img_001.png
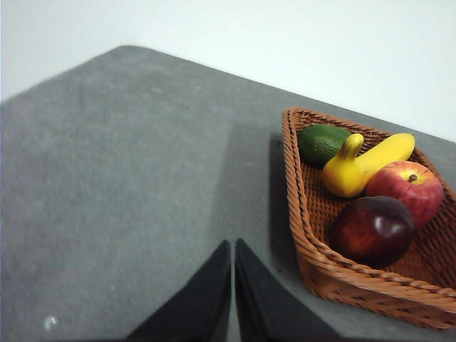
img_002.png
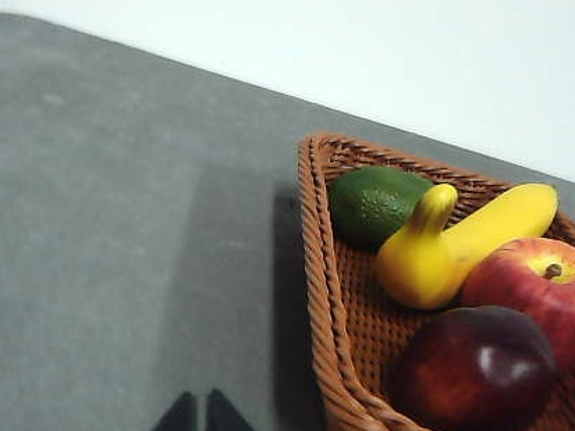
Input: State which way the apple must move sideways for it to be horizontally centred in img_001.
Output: left
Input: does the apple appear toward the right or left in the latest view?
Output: right
